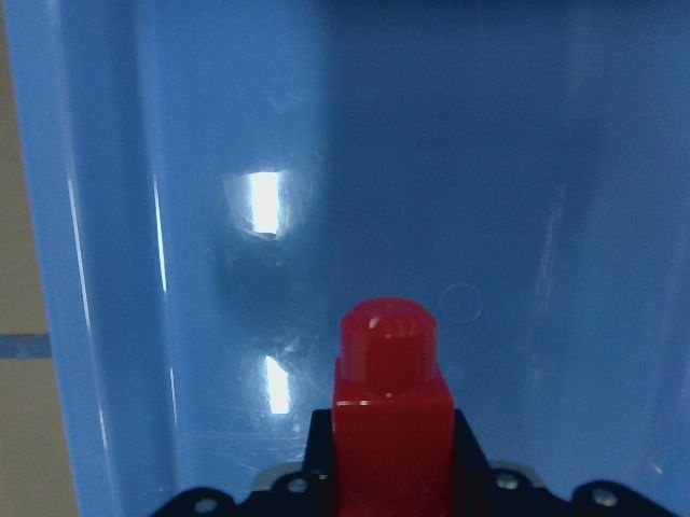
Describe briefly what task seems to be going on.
Possibly reaching into a blue tray

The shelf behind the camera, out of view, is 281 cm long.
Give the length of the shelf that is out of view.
281 cm

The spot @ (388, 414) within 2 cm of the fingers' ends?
No.

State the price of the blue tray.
Can't tell from the photo

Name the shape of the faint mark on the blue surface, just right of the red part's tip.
A circle

